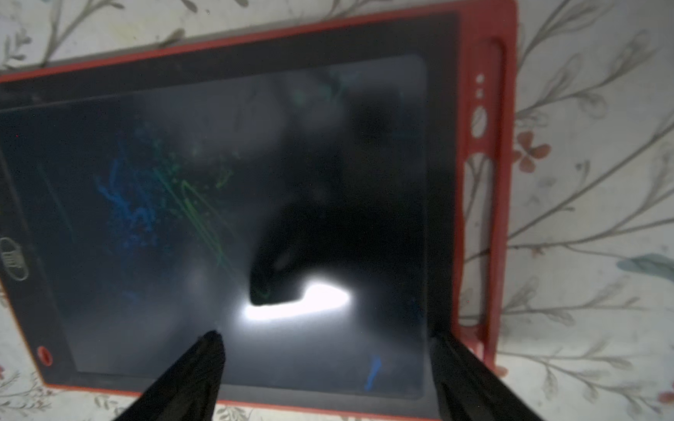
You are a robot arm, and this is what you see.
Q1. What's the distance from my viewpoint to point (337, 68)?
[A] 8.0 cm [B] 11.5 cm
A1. [A]

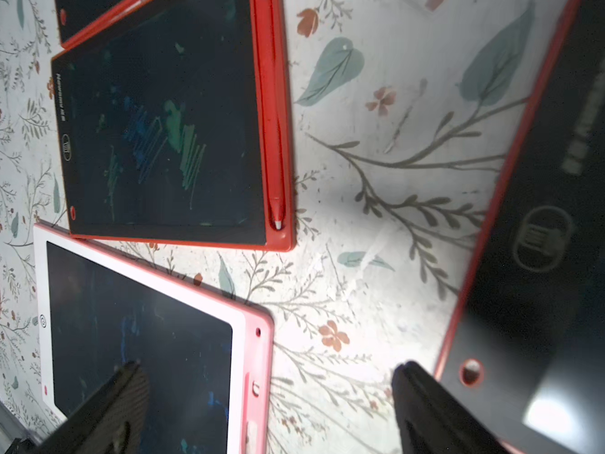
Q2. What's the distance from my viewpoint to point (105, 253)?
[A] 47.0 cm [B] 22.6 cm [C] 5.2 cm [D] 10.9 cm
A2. [B]

